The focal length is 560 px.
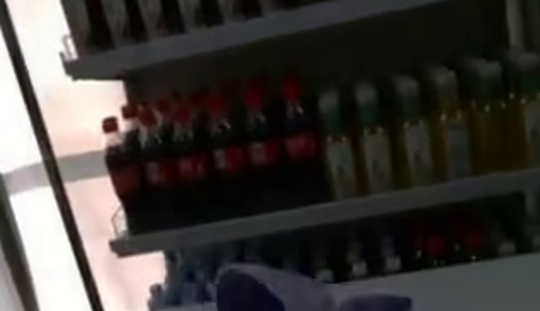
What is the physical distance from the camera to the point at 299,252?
4.182 feet

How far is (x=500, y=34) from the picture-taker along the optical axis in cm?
133.4

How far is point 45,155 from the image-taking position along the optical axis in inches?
40.55

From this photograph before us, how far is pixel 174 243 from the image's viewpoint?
3.694 feet

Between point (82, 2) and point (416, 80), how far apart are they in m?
0.648

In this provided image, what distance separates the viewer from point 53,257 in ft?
6.327

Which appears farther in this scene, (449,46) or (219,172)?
(449,46)

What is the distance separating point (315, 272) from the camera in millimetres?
1158

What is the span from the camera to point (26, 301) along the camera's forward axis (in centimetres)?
194.9

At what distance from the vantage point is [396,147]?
1077 mm

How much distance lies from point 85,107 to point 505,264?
1.184 meters

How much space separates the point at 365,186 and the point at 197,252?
0.494m

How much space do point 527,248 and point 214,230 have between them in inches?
24.18

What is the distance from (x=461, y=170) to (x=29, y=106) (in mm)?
794

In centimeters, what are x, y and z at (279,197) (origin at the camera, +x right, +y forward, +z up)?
(1.9, 110.8, -8.6)

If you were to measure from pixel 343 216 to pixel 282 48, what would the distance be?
0.495 m

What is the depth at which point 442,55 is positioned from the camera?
1345 millimetres

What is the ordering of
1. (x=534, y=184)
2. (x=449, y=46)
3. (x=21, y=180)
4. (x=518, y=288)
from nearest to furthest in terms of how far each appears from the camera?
(x=518, y=288) → (x=534, y=184) → (x=449, y=46) → (x=21, y=180)

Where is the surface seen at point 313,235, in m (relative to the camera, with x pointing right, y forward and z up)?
(0.106, 1.348, -0.196)

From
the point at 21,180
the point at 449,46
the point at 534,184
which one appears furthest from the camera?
the point at 21,180

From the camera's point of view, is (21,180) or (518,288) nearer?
(518,288)

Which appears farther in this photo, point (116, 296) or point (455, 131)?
point (116, 296)

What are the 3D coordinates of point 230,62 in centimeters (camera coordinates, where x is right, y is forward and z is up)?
(-9.6, 140.5, 22.1)
